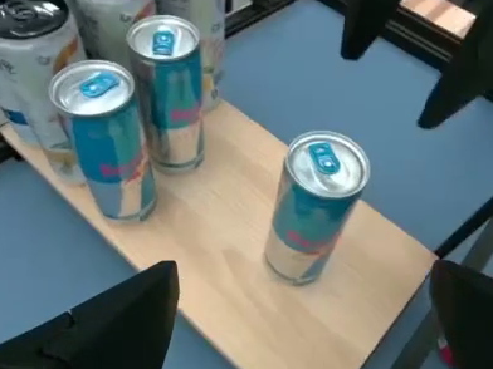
(1) If a laser dot intended for the slim can near (195, 5) fell on the silver-and-blue can near (327, 165), would the dot be off to the right or left of where it should be?
Solution: right
(2) If the silver-and-blue can near (327, 165) and the slim can near (195, 5) swapped places, which one would move rightward in the picture, the slim can near (195, 5) or the silver-and-blue can near (327, 165)?
Solution: the slim can
